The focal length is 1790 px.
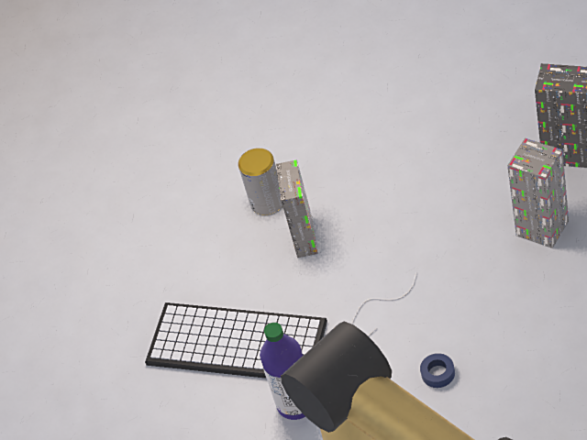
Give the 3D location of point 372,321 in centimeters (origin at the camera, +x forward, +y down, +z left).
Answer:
(311.5, 17.7, -13.8)

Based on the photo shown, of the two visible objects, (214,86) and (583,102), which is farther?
(214,86)

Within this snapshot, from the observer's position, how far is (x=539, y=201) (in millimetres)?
3055

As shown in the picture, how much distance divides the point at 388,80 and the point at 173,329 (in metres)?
0.684

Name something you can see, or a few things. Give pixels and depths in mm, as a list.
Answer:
- box (538, 192): 3038 mm
- keyboard (223, 338): 3126 mm

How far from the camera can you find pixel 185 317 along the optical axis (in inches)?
124.77

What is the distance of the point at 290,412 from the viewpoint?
9.842 feet

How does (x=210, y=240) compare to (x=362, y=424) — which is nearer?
(x=362, y=424)

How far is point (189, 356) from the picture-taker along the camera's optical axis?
10.221 ft

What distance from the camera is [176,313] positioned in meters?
3.179

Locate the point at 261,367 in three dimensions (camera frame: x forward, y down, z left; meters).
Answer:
(3.074, 0.253, 0.054)

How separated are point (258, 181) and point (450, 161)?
367 millimetres

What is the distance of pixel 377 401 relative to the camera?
241.6 cm

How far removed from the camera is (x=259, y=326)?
10.265 feet

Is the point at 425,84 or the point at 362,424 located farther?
the point at 425,84

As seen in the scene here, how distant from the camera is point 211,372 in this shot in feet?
10.191

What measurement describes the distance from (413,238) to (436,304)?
0.508ft

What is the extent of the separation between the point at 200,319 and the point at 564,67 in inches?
30.68
